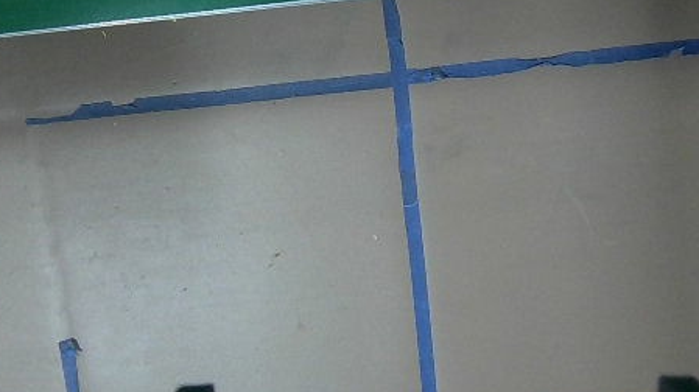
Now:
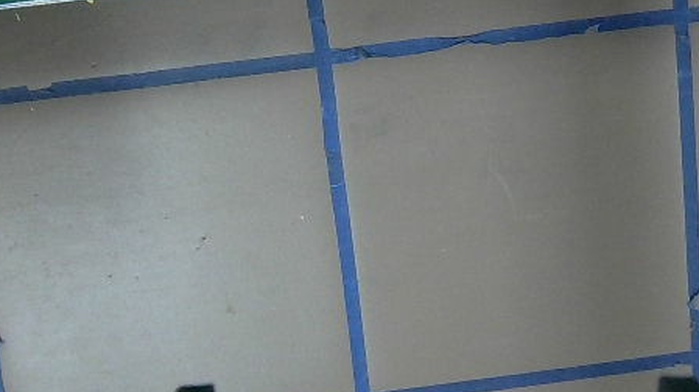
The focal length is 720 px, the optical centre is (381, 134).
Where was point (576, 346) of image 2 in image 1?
[653, 377]
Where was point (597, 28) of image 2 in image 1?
[681, 51]
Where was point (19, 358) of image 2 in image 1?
[95, 367]
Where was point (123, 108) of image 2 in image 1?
[202, 124]
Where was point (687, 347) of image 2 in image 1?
out of view
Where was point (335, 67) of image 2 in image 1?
[411, 87]
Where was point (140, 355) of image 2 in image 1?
[212, 368]
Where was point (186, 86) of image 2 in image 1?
[263, 104]
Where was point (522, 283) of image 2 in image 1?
[597, 311]
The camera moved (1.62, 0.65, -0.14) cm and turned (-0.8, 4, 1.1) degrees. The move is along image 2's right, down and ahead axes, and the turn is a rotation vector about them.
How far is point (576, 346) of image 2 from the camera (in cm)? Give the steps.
Match in image 1: (653, 377)
Lens distortion: small
With the camera's turn undone = (653, 377) rotated by (0.8, -4, -1.1) degrees = (600, 356)
Disparity in x = 600 - 576 = 24 px
Pixels from centre = 600 - 381 = 219 px
Depth = (focal length × move right - pixels from centre × move ahead) / disparity = (720 × 1.62 - 219 × (-0.14)) / 24 = (1166.4 - (-30.66)) / 24 = 1197.06 / 24 = 49.9 cm
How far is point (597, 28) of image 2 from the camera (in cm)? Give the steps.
Match in image 1: (681, 51)
Lens distortion: small
With the camera's turn undone = (681, 51) rotated by (0.8, -4, -1.1) degrees = (622, 38)
Disparity in x = 622 - 597 = 25 px
Pixels from centre = 622 - 381 = 241 px
Depth = (focal length × move right - pixels from centre × move ahead) / disparity = (720 × 1.62 - 241 × (-0.14)) / 25 = (1166.4 - (-33.74)) / 25 = 1200.14 / 25 = 48.0 cm
